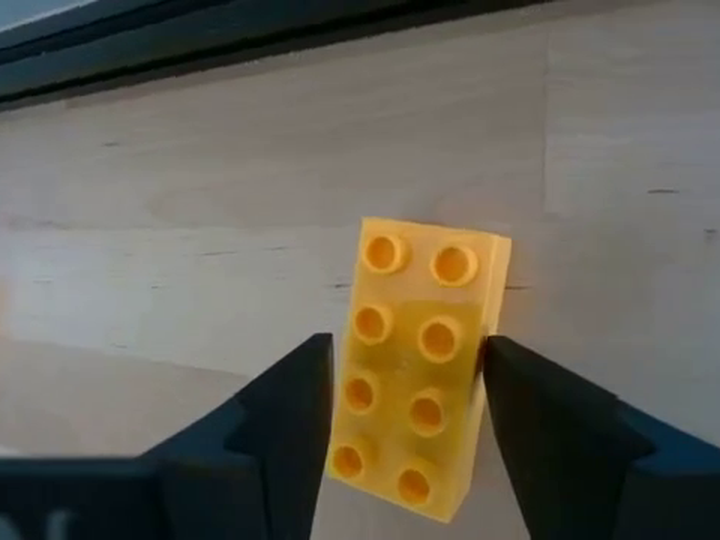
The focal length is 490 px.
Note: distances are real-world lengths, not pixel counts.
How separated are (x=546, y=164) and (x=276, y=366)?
0.077 meters

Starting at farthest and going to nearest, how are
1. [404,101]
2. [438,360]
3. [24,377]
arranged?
[24,377]
[404,101]
[438,360]

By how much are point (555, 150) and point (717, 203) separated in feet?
0.113

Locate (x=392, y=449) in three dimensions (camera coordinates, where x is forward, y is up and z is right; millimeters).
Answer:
(106, -39, 7)

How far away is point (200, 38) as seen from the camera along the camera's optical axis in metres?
0.151

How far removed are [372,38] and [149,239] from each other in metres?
0.102

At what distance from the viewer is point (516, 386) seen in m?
0.088

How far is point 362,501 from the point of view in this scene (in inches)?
5.36

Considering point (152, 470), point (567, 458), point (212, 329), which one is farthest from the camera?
point (212, 329)

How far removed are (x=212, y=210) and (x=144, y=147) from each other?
0.128ft

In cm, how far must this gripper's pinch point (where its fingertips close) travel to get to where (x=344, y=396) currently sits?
1.8

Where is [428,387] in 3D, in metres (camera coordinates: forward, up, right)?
(0.104, -0.025, 0.015)

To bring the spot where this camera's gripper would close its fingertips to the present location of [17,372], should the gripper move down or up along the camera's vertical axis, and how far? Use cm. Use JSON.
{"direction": "down", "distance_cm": 2.6}

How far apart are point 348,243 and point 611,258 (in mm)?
66

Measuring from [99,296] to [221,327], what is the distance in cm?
6.1

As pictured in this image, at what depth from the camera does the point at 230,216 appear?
0.510ft

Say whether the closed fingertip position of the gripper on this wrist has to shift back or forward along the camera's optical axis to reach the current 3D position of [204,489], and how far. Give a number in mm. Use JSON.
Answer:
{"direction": "back", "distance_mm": 68}

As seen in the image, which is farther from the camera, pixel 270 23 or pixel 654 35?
pixel 270 23

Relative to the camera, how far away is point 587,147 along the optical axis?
0.360 feet

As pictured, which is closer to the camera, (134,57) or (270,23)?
(270,23)

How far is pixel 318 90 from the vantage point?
0.459 ft

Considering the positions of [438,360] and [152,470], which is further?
[438,360]

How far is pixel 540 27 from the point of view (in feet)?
0.372

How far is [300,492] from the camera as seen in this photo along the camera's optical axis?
7.4 cm

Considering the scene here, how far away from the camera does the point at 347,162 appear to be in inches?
5.37

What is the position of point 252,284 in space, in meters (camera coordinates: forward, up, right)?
(0.152, -0.004, -0.033)

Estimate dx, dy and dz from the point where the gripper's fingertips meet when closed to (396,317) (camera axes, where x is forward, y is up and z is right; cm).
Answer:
(-0.2, 0.8, -0.3)
